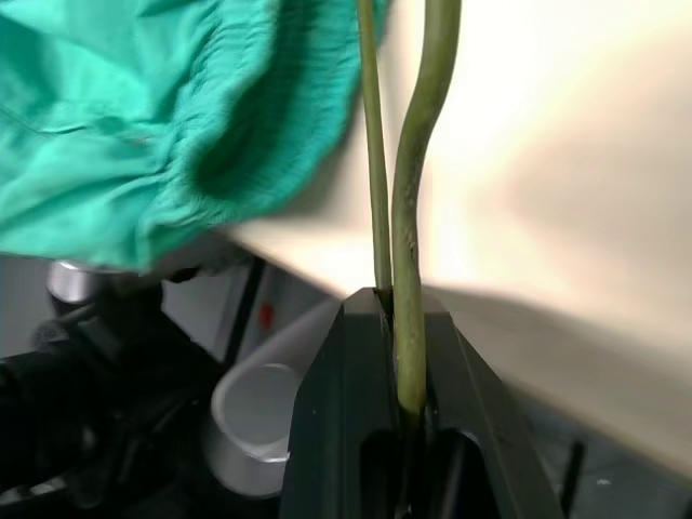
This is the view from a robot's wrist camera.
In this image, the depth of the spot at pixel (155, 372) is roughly 302 mm.
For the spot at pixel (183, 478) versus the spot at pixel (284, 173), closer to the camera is the spot at pixel (284, 173).
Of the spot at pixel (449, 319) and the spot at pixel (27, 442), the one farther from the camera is the spot at pixel (27, 442).
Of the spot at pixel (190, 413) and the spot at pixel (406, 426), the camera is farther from the spot at pixel (190, 413).
